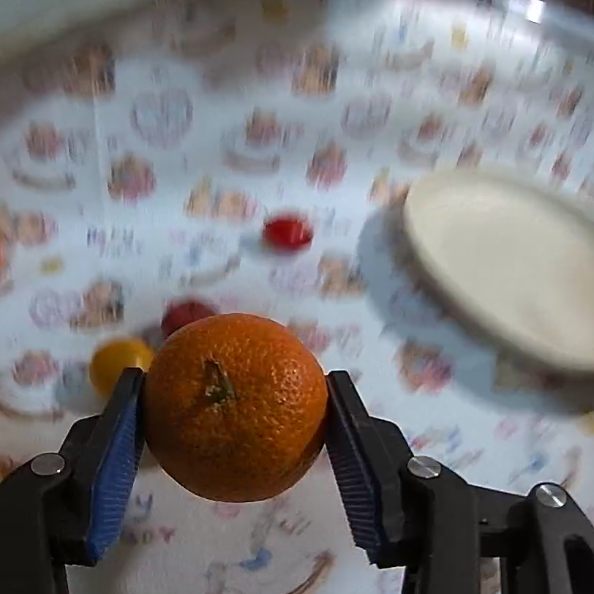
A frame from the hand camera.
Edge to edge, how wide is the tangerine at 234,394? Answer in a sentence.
To grasp the tangerine at 234,394, the gripper must open about 46 millimeters.

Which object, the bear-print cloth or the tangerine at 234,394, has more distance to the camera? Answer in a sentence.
Between the bear-print cloth and the tangerine at 234,394, the object deeper in the scene is the bear-print cloth.

